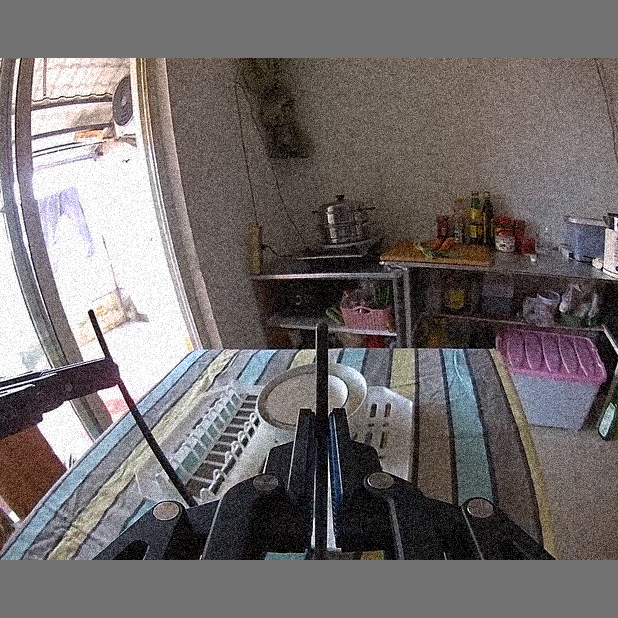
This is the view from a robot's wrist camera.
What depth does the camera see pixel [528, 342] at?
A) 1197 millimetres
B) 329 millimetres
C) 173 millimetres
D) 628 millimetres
A
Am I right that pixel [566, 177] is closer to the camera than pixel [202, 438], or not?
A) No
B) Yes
A
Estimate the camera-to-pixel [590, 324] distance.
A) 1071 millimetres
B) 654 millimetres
A
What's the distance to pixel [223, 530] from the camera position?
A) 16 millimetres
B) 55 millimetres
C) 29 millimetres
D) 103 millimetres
B
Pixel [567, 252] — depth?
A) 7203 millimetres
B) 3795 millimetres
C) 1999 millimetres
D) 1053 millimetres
D
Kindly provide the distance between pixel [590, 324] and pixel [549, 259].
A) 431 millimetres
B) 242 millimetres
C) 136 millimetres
A
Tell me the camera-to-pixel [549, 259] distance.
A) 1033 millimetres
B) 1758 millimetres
A
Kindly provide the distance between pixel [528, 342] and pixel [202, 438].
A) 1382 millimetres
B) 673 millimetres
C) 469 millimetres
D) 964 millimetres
A
